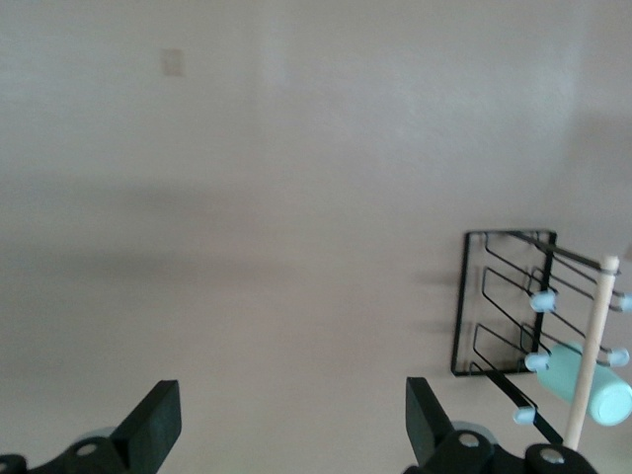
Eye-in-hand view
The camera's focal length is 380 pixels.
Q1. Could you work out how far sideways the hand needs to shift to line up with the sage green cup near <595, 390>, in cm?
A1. 31.1 centimeters to the right.

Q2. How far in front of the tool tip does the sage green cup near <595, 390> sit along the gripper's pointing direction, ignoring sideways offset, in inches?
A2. ~9.4 inches.

